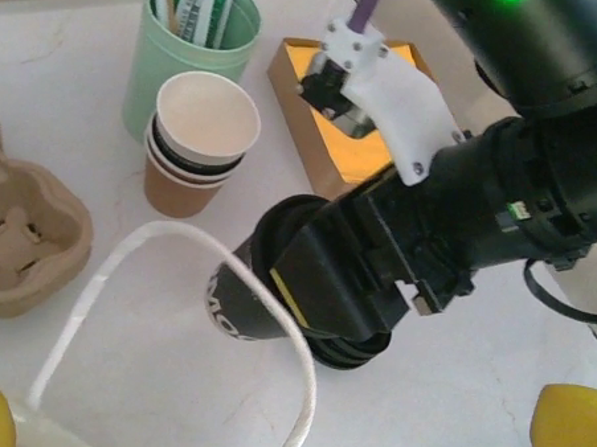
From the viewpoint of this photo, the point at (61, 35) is 561 mm away.
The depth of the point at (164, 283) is 479 mm.
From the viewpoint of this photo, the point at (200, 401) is 444 mm away.
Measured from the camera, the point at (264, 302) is 284 mm away.
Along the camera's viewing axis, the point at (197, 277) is 495 mm out.
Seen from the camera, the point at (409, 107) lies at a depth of 238 mm.
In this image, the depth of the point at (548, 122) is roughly 191 mm.
